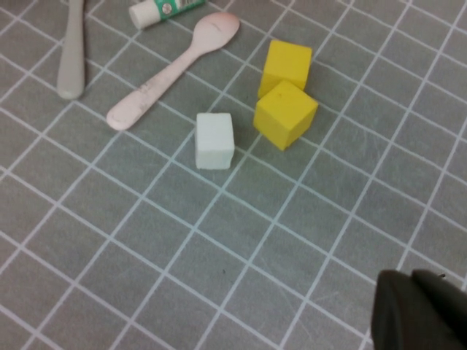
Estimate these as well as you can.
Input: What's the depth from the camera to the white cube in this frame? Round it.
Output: ~33 centimeters
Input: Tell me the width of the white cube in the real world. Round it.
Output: ~3 centimeters
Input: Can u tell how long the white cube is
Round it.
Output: ~5 centimeters
